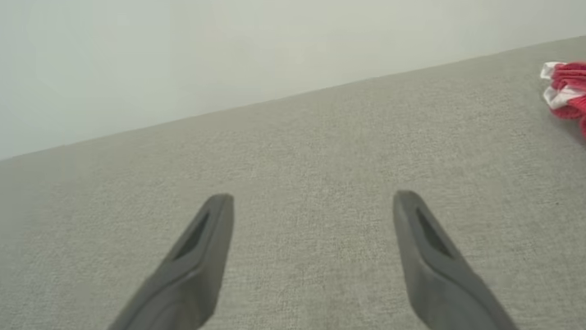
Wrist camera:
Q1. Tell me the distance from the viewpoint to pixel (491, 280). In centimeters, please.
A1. That's 19 cm.

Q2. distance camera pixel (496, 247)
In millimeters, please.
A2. It's about 205 mm away.

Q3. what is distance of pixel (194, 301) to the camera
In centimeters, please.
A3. The depth is 8 cm.

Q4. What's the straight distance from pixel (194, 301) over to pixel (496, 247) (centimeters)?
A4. Best guess: 18 cm.

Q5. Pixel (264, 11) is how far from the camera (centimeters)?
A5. I'd estimate 58 cm.

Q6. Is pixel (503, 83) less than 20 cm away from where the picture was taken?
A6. No.

